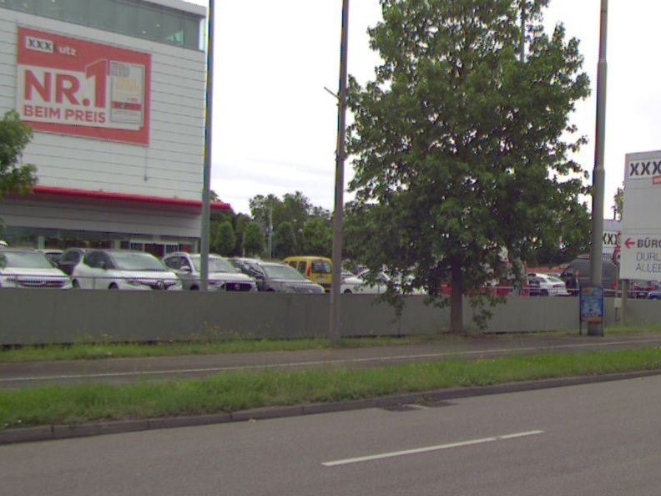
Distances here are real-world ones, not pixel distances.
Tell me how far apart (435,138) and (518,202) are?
229cm

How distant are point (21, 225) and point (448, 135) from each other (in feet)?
196

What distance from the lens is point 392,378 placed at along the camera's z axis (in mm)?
11566

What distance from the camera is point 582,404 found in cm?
1087

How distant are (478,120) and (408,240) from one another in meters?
3.05

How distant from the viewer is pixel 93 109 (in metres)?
74.8

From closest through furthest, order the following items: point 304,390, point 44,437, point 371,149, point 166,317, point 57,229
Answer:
point 44,437, point 304,390, point 371,149, point 166,317, point 57,229

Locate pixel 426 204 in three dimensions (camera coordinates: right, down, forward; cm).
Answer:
(231, -98, 1958)

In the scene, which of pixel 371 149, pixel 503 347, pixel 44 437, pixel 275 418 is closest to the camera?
pixel 44 437

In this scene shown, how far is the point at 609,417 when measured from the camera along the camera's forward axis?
9716mm

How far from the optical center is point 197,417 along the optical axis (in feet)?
31.5

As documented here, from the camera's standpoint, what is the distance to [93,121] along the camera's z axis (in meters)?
74.8

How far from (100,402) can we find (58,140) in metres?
67.8

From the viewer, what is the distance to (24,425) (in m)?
8.65

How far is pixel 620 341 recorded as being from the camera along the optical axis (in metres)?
19.0

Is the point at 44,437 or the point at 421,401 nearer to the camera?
the point at 44,437

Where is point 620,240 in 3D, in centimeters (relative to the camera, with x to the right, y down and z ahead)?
(1111, -27, 3088)

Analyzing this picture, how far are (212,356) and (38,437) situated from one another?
6.15 meters

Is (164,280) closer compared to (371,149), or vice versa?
(371,149)

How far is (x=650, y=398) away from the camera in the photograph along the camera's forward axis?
37.1 feet

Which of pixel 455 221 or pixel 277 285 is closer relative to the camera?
pixel 455 221

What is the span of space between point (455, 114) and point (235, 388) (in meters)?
9.47

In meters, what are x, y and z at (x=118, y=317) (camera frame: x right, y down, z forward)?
(-5.26, 1.69, 21.22)
